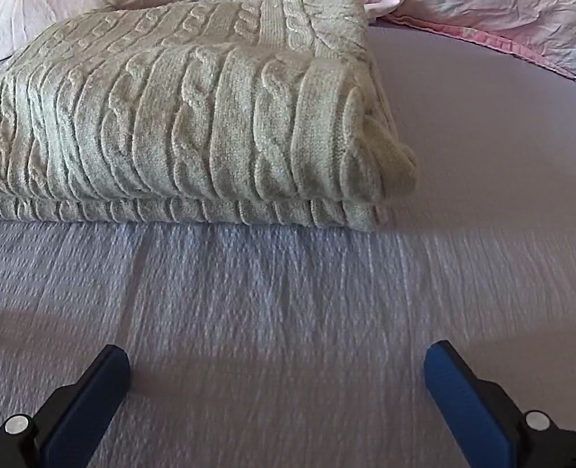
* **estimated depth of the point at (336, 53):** 0.132 metres
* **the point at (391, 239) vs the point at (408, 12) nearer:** The point at (391, 239)
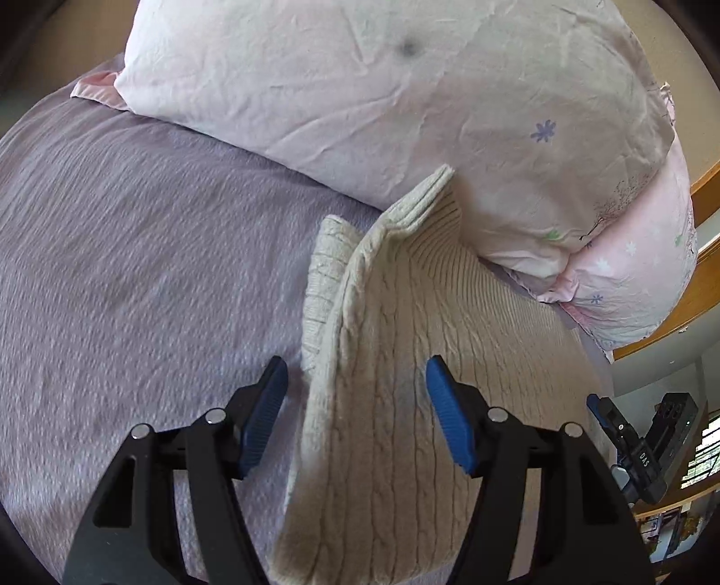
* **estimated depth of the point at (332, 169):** 0.156 metres
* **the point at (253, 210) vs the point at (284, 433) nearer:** The point at (284, 433)
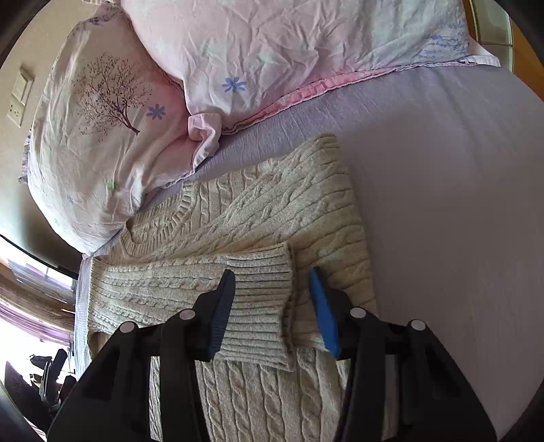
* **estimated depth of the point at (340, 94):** 0.199 metres
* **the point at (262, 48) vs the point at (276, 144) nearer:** The point at (262, 48)
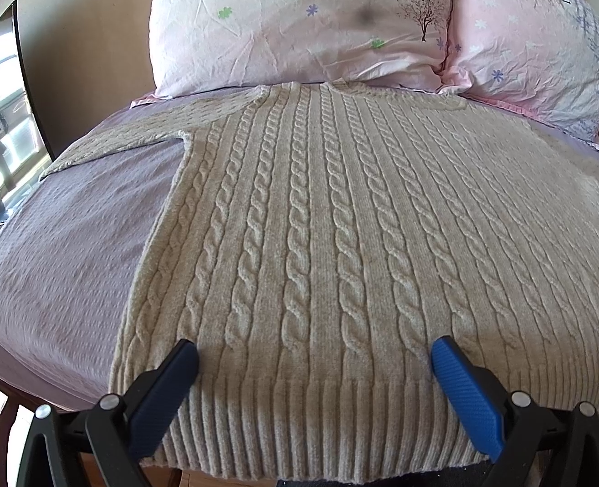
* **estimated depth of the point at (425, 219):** 0.159 metres
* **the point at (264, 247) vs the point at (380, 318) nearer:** The point at (380, 318)
